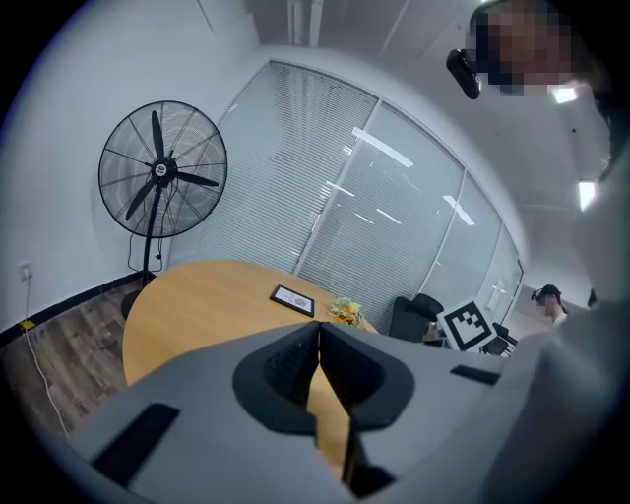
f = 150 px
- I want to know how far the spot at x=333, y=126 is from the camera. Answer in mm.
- 926mm
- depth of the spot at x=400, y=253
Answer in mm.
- 1115mm
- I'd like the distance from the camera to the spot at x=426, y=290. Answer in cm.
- 119.1cm
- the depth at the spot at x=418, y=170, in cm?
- 101.6cm
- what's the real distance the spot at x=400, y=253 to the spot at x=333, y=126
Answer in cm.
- 112.6cm
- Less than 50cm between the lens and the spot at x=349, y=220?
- no
